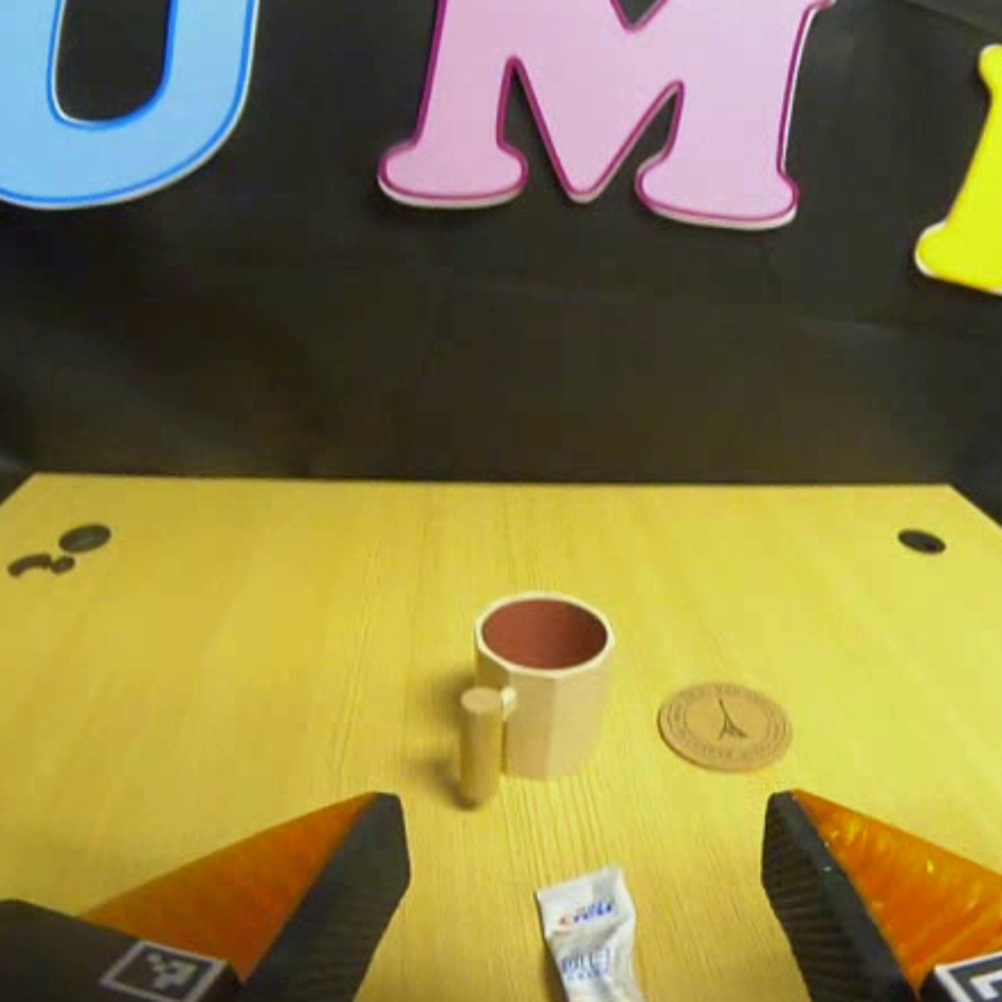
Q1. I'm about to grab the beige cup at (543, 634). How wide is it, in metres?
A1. Somewhere near 0.066 m.

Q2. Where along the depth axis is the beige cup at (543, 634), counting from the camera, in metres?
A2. Approximately 0.426 m.

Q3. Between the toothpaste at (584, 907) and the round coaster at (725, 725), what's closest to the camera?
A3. Should be the toothpaste.

